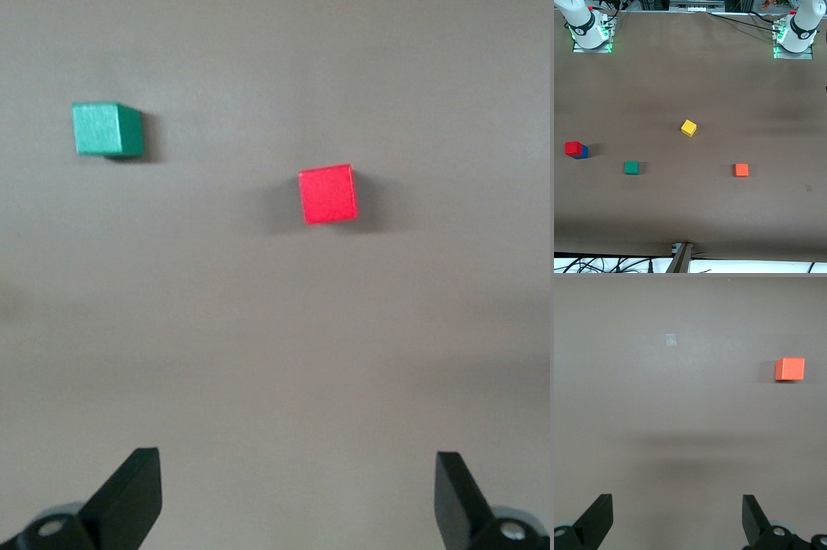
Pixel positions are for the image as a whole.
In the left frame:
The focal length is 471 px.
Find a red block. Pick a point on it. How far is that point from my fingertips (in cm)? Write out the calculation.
Where the fingertips would meet: pixel (302, 463), depth ≈ 16.4 cm
Red block: pixel (329, 195), depth ≈ 46.7 cm
Ahead = object depth − fingertip depth = 46.7 − 16.4 = 30.3 cm
Right of the fingertips ≈ 0.6 cm
Down from the fingertips ≈ -15.6 cm
Total distance = √(ahead² + right² + down²) = √(30.3² + 0.6² + (-15.6)²) = 34.1 cm
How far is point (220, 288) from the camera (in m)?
0.549
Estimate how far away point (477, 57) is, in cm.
48.6
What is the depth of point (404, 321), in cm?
54.7
